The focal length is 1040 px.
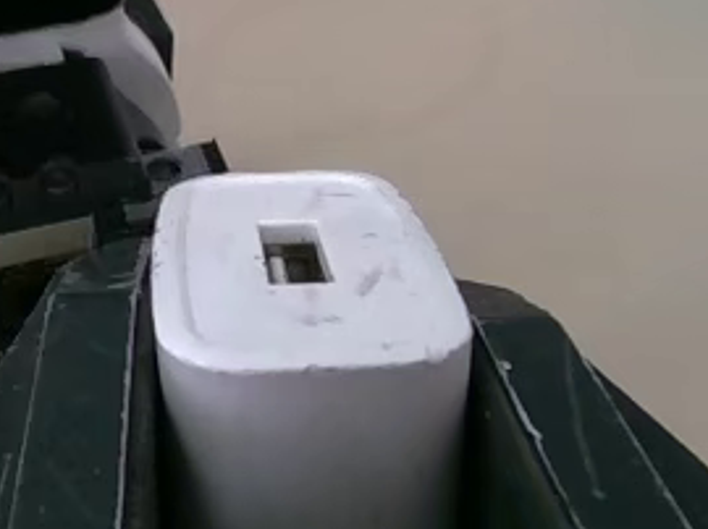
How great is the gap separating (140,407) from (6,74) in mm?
110

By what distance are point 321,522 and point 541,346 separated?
2.0cm

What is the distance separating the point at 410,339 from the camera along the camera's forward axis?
0.237 ft

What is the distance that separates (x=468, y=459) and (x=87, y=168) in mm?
91

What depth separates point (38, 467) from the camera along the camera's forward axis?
2.45 inches

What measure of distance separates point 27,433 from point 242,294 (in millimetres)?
18

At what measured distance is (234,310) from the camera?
0.240 ft

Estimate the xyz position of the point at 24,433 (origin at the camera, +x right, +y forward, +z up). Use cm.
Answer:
(-2.1, 6.5, -1.1)

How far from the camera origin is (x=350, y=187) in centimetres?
8.9

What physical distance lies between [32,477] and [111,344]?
0.014 meters

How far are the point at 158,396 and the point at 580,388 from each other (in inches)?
1.14

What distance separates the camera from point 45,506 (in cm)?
6.0

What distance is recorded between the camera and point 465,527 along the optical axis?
0.078 metres

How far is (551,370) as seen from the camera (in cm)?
7.5

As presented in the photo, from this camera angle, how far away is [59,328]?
0.075 meters

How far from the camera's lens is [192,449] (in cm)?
7.1

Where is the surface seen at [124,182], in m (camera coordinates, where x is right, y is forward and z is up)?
(-0.034, 0.150, 0.012)

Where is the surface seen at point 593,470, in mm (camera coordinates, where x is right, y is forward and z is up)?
(14, 68, -13)
